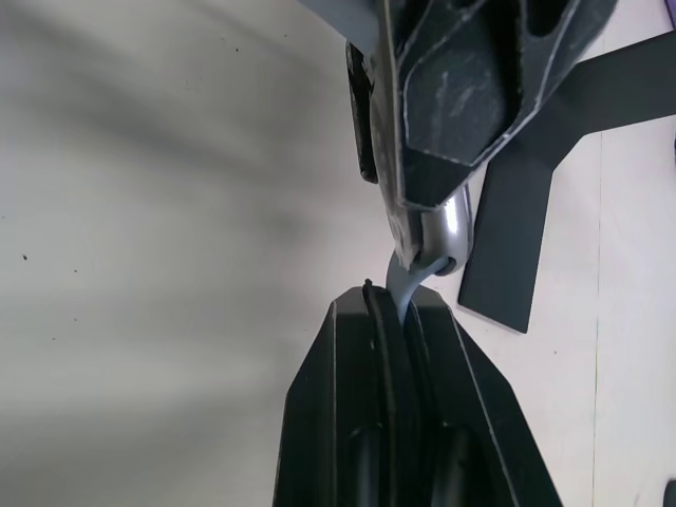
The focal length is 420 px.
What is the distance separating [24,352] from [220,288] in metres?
0.047

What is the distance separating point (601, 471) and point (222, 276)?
27.8cm

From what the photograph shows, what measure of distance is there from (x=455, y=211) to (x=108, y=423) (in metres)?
0.098

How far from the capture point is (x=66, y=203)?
0.324 ft

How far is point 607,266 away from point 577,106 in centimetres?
13.0

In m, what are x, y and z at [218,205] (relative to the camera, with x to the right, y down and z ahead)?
(-0.035, -0.014, 0.121)

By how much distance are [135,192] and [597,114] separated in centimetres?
21.5

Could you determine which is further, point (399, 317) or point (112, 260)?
point (112, 260)

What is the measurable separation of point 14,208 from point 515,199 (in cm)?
20.6

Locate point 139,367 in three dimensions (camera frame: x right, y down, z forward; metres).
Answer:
(-0.052, 0.030, 0.106)

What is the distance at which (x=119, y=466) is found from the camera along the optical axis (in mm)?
103

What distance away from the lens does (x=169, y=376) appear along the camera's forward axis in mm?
110

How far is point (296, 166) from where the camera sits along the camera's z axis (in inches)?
5.32

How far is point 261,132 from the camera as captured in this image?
129 millimetres

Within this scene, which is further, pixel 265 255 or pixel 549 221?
pixel 549 221

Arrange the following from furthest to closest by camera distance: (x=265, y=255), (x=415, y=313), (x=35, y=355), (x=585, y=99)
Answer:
(x=585, y=99) → (x=265, y=255) → (x=35, y=355) → (x=415, y=313)

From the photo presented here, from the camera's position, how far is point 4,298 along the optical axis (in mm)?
92

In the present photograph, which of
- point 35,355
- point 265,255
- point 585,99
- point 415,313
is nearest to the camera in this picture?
point 415,313

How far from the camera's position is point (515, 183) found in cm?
21.4

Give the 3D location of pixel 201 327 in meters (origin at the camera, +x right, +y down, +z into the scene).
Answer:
(-0.039, 0.021, 0.116)

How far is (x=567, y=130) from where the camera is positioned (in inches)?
8.59

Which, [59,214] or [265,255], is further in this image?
[265,255]

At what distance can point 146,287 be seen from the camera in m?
0.108
